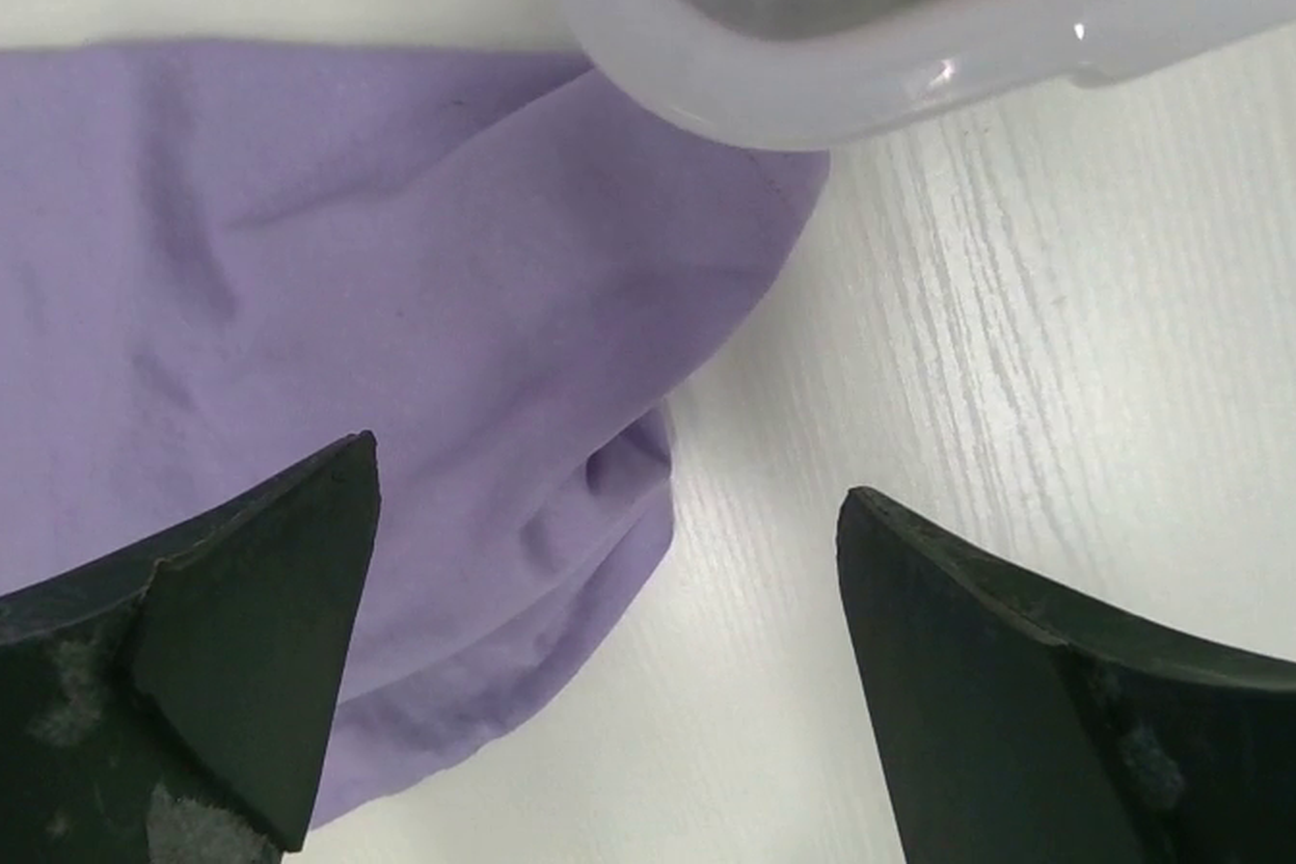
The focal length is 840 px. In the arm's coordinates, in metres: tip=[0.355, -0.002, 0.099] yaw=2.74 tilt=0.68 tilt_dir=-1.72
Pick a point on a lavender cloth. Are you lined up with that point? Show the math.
Lavender cloth: pixel (174, 257)
Going straight down, the gripper lands at: (665, 393)
Error right in the picture ≈ -0.148 m
Error up in the picture ≈ 0.036 m
Picture right, in the arm's axes = (cos(yaw), sin(yaw)) = (cos(2.74), sin(2.74)) = (-0.920, 0.391)
Picture up, in the arm's axes = (-sin(yaw), cos(yaw)) = (-0.391, -0.920)
Move = error right × picture right + error up × picture up = -0.148 × (-0.920, 0.391) + 0.036 × (-0.391, -0.920) = (0.122, -0.091) m
Goal = tip + move = (0.355, -0.002) + (0.122, -0.091) = (0.477, -0.093) m
Distance to move = √(0.122² + (-0.091)²) = 0.152 m
Lined up (within 0.02 m)? 0.152 ≥ 0.02, so no
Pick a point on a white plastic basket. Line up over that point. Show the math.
White plastic basket: pixel (782, 64)
Going straight down, the gripper lands at: (665, 393)
Error right in the picture ≈ 0.029 m
Error up in the picture ≈ 0.070 m
Picture right, in the arm's axes = (cos(yaw), sin(yaw)) = (cos(2.74), sin(2.74)) = (-0.920, 0.391)
Picture up, in the arm's axes = (-sin(yaw), cos(yaw)) = (-0.391, -0.920)
Move = error right × picture right + error up × picture up = 0.029 × (-0.920, 0.391) + 0.070 × (-0.391, -0.920) = (-0.054, -0.053) m
Goal = tip + move = (0.355, -0.002) + (-0.054, -0.053) = (0.301, -0.055) m
Distance to move = √((-0.054)² + (-0.053)²) = 0.076 m
Lined up before moving (within 0.02 m)? 0.076 ≥ 0.02, so no
